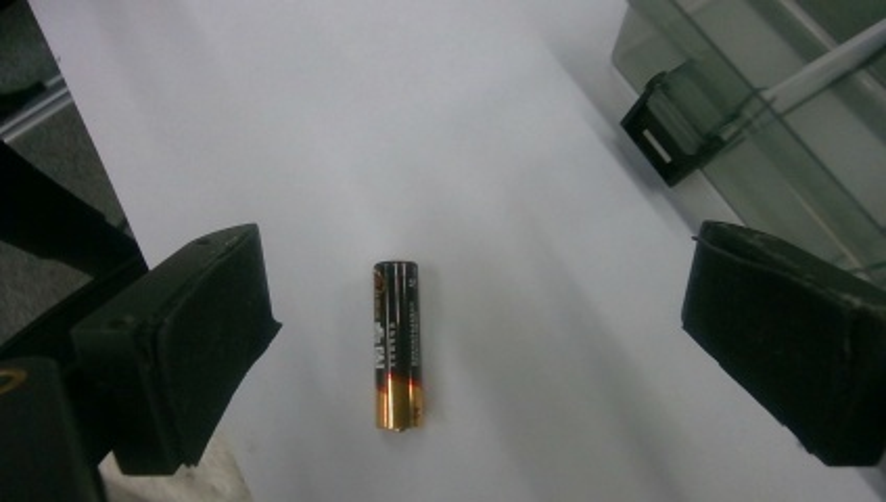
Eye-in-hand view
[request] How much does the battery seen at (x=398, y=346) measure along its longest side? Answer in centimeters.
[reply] 4.9 cm or so.
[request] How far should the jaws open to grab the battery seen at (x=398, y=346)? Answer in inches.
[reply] I'd put it at 0.5 in.
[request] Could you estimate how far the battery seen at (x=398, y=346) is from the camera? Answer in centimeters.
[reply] The battery seen at (x=398, y=346) sits about 13.4 cm away.
